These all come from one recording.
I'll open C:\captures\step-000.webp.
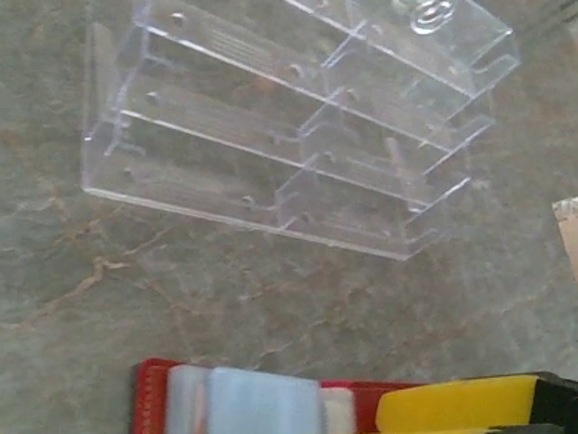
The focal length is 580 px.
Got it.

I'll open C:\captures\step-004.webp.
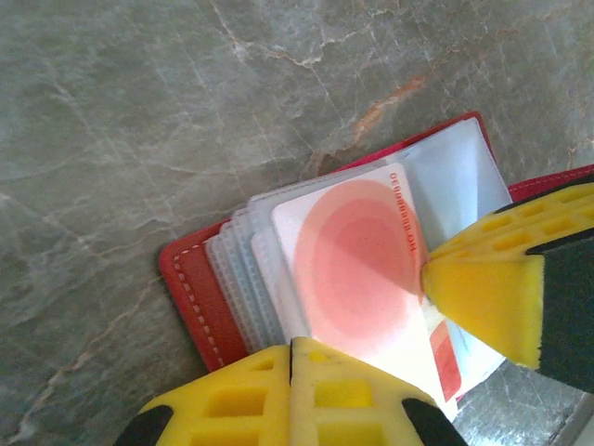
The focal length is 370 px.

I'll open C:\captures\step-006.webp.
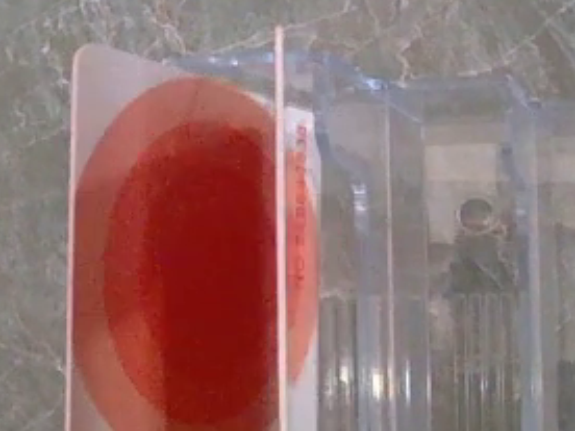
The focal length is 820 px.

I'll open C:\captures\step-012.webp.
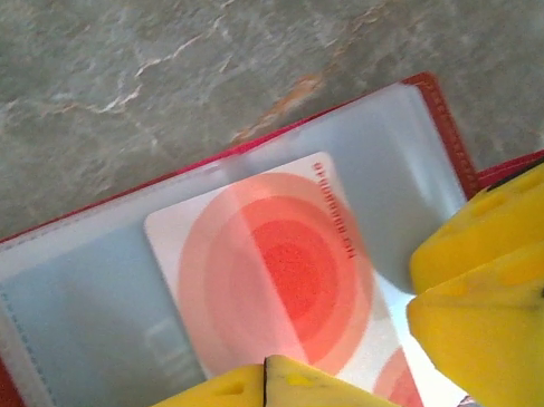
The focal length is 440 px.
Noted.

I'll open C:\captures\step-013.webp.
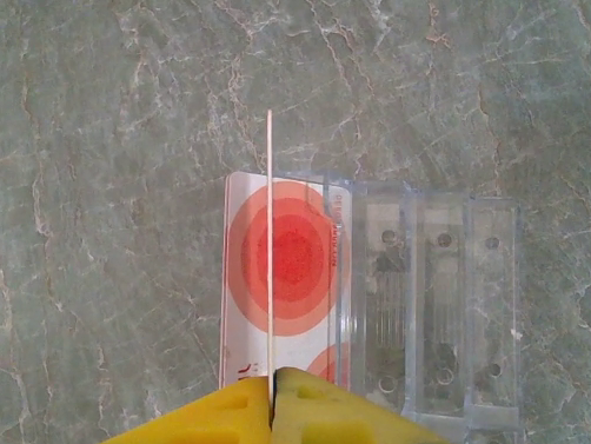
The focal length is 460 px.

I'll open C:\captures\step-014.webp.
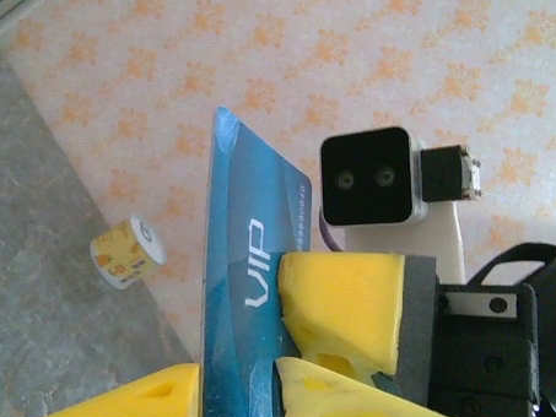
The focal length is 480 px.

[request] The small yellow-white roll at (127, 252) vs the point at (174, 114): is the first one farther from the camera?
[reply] no
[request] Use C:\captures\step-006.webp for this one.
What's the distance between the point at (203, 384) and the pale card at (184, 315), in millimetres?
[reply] 9 millimetres
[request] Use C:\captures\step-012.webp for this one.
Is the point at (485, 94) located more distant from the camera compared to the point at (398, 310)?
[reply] yes
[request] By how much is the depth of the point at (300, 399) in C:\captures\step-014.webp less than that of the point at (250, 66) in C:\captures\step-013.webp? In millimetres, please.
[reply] 196 millimetres
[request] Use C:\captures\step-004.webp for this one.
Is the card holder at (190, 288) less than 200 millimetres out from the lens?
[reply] yes
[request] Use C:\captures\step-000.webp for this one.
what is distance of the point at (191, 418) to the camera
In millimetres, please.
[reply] 209 millimetres
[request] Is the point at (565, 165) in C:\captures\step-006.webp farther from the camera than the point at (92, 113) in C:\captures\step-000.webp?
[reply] no
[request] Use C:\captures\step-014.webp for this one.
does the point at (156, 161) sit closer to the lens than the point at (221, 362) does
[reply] no
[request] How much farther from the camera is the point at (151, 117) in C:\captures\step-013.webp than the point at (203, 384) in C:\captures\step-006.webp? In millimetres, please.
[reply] 175 millimetres
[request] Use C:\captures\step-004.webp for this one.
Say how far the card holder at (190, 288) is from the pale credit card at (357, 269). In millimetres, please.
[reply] 48 millimetres
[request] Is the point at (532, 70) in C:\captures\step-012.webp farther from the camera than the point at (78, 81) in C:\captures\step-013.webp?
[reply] no
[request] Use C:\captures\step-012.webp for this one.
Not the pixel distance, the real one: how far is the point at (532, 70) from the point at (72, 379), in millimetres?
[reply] 220 millimetres
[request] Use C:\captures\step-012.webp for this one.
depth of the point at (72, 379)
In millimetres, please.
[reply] 82 millimetres
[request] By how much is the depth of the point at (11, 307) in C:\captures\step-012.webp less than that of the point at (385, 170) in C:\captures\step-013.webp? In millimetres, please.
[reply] 168 millimetres
